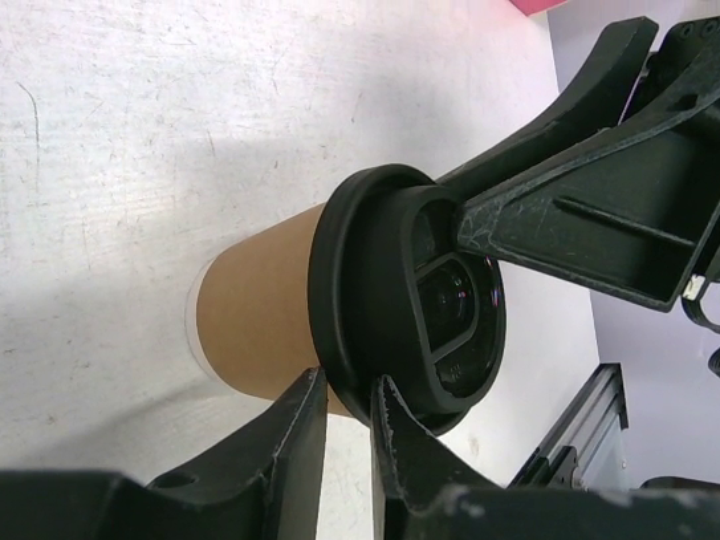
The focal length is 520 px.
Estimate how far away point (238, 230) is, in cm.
22.9
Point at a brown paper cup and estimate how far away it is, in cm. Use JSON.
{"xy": [252, 319], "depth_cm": 17.6}
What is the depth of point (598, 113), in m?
0.204
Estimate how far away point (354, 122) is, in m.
0.295
